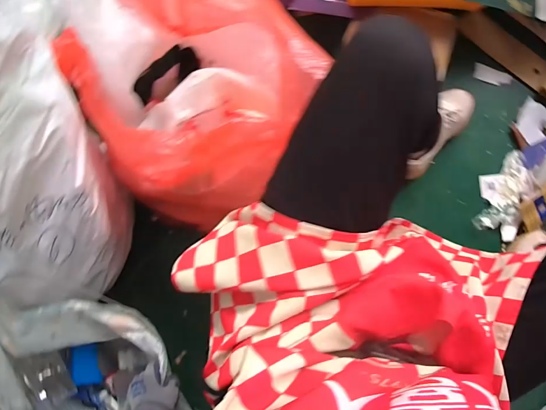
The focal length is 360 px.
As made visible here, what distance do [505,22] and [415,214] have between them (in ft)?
1.79

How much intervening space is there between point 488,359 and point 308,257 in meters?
0.21

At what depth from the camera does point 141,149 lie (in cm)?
54.3

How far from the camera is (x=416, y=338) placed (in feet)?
0.97

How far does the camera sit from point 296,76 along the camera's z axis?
0.49 meters

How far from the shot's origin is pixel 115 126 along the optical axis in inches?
21.96

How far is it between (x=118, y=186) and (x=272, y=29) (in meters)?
0.46

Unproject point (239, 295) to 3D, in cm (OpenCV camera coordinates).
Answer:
(-4.0, 10.0, 39.0)

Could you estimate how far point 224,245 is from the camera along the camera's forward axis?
407 millimetres

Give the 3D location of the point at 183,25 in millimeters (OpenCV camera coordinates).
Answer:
(-189, -329, 607)

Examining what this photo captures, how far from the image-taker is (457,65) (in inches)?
28.11

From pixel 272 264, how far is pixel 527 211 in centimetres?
60.3

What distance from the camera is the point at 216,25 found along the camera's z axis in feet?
1.91

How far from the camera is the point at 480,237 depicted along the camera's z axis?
0.68 meters

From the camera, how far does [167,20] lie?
2.009ft

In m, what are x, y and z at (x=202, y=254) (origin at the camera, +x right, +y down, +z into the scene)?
(-0.085, 0.058, 0.416)
